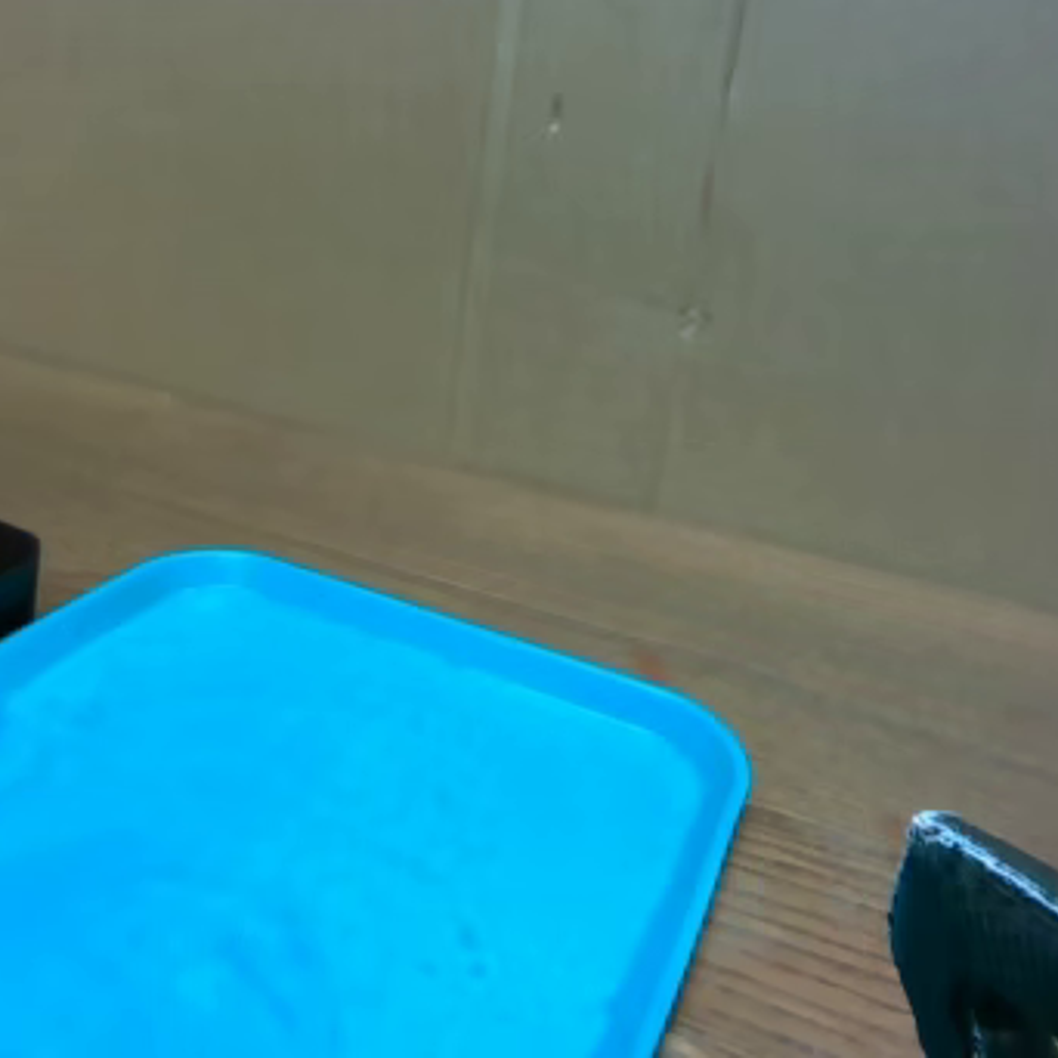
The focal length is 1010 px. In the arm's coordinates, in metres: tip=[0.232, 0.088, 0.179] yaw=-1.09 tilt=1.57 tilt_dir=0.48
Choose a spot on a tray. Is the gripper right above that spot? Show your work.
Tray: at (326, 827)
Going straight down, the gripper lands: below the image
Error right in the image ≈ -0.017 m
Error up in the image ≈ 0.203 m
Image right, in the arm's axes = (cos(yaw), sin(yaw)) = (cos(-1.09), sin(-1.09)) = (0.462, -0.887)
Image up, in the arm's axes = (-sin(yaw), cos(yaw)) = (0.887, 0.462)
Move = error right * image right + error up * image up = -0.017 * (0.462, -0.887) + 0.203 * (0.887, 0.462) = (0.172, 0.109) m
New position = tip + move = (0.232, 0.088) + (0.172, 0.109) = (0.404, 0.197) m
Length of the move = sqrt(0.172^2 + 0.109^2) = 0.204 m
Lined up (within 0.02 m)? 0.204 >= 0.02, so no
